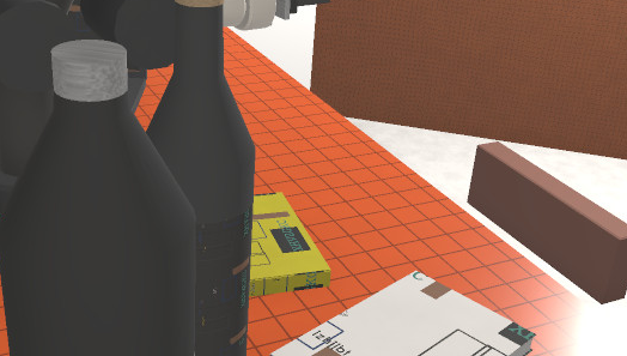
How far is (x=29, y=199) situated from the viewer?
1.175 feet

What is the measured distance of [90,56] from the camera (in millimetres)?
349

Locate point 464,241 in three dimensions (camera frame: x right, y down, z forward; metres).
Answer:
(0.149, 0.063, 0.860)

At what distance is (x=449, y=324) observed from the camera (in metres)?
0.706

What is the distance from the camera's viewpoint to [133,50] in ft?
2.684

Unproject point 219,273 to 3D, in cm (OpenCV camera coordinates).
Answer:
(-6.3, 6.4, 57.8)

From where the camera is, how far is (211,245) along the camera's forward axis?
0.565m

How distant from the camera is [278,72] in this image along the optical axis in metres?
1.250

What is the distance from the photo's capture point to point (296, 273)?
29.70 inches

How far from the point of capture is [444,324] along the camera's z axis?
2.316 feet
